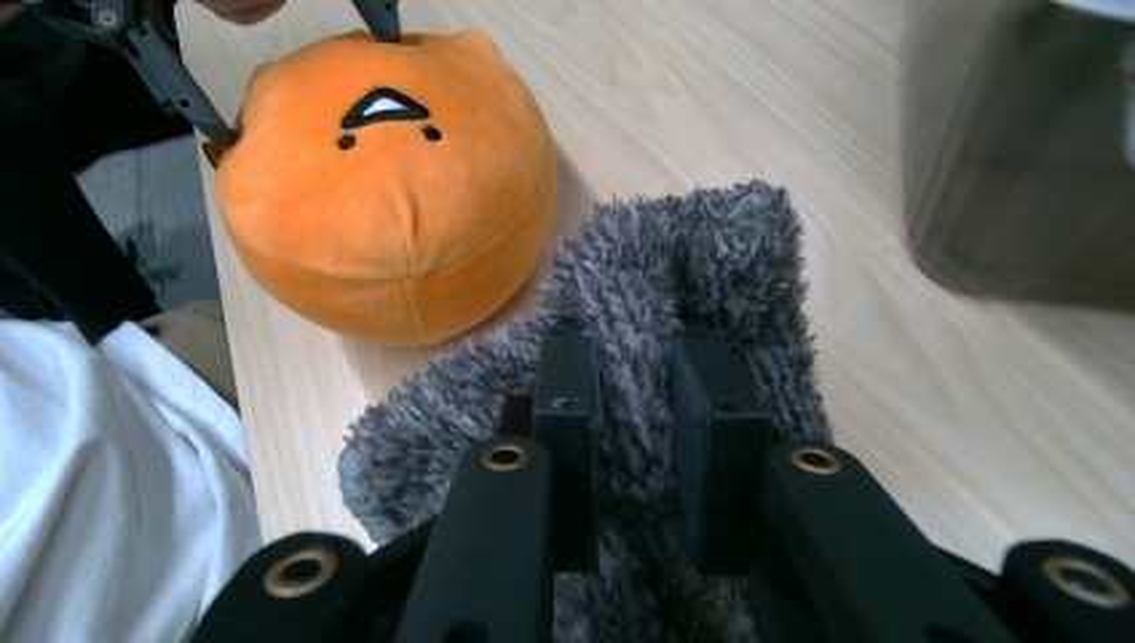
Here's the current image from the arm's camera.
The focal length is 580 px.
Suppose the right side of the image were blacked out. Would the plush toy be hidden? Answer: no
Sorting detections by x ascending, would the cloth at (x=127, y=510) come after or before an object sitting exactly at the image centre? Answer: before
